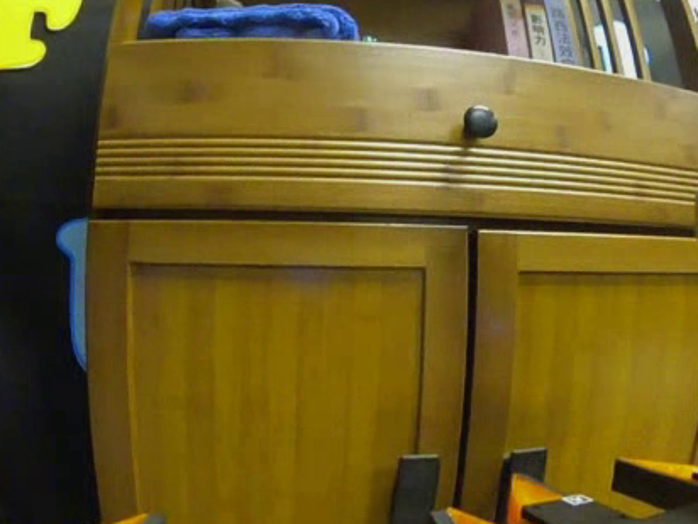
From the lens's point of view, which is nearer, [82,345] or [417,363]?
[417,363]

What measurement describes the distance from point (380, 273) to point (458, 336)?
0.265 ft

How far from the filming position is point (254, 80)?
15.12 inches

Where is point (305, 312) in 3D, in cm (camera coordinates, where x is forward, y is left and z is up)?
(38.4, 3.1, -4.1)

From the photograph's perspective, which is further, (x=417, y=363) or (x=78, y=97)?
(x=78, y=97)

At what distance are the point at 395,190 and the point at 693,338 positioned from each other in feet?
1.039

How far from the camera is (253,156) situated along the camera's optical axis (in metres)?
0.379

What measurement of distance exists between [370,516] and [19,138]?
804 millimetres

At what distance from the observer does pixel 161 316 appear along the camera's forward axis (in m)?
0.370

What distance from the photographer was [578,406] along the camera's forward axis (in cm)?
41.3

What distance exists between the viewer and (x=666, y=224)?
413 millimetres

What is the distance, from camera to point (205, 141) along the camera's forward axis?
37.5cm

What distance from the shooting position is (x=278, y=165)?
1.250ft

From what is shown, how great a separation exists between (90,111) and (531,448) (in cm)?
81.5

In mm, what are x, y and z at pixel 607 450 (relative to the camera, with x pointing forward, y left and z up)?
(417, -233, -186)

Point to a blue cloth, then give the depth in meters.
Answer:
[249, 21], 0.431 meters

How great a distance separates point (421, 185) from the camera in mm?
392

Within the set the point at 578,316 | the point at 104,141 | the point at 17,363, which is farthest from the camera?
the point at 17,363

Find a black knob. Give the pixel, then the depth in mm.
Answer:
(480, 122), 382 mm
